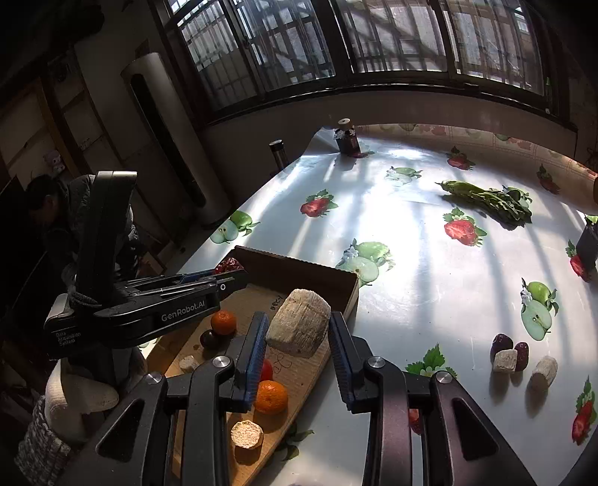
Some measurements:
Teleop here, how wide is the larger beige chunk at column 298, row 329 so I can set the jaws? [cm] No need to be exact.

About 3 cm, judging by the image.

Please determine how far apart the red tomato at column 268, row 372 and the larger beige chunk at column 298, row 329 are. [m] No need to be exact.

Roughly 0.14 m in a straight line.

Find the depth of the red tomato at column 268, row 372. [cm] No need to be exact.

It's about 21 cm away.

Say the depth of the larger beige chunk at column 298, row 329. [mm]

I'd estimate 104 mm.

